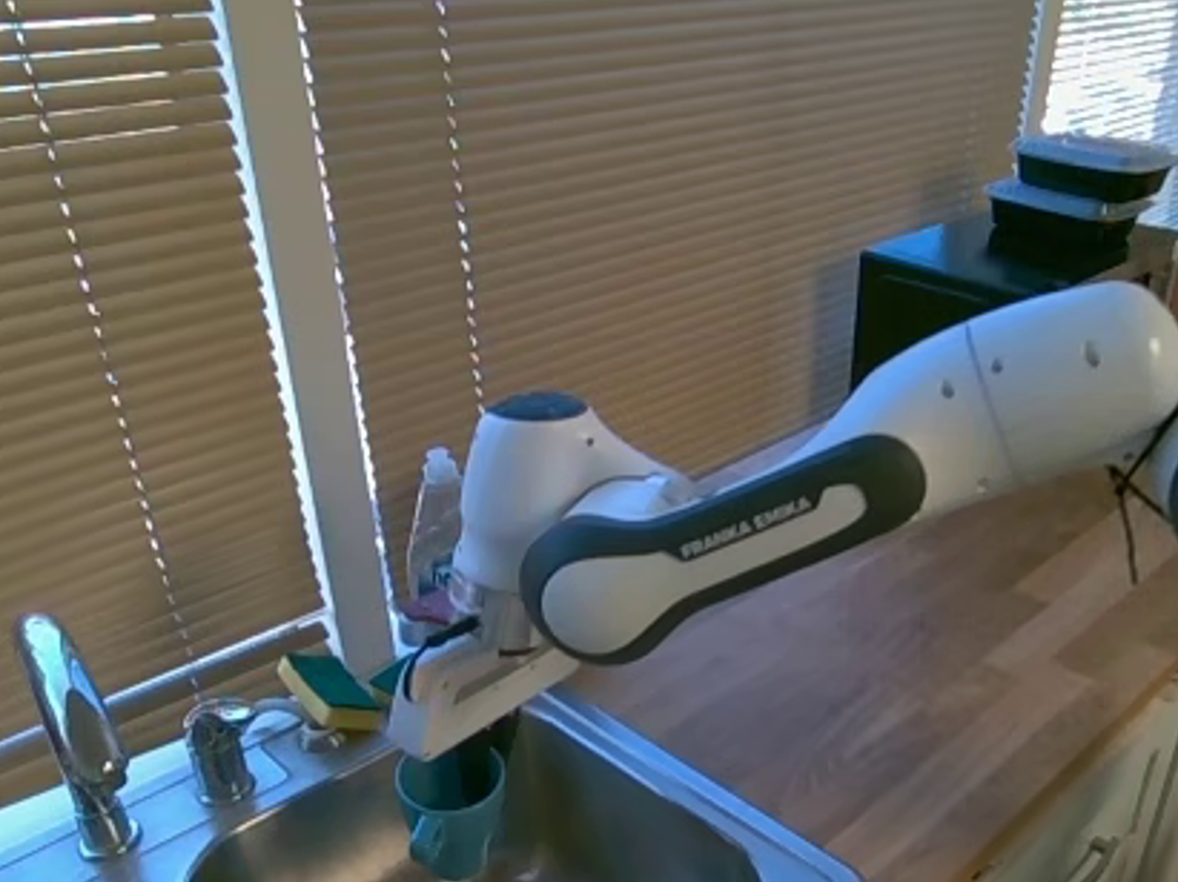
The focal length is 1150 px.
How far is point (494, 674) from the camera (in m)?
0.876
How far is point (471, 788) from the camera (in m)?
0.946
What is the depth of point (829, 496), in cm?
68.4
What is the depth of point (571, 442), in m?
0.788
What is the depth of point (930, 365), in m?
0.701
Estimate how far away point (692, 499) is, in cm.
81.9
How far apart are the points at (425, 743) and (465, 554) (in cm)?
14.0
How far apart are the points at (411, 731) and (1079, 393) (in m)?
0.501
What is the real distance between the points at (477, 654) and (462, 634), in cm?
1.8
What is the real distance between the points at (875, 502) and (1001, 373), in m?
0.105
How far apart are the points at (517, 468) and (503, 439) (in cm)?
2.2
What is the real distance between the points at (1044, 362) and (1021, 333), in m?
0.024
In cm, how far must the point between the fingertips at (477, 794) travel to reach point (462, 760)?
4.4
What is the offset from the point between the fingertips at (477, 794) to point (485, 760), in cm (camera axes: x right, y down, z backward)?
1.2, -3.4, 3.3
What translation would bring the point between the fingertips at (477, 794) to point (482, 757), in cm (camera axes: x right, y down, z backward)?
1.0, -3.8, 3.9
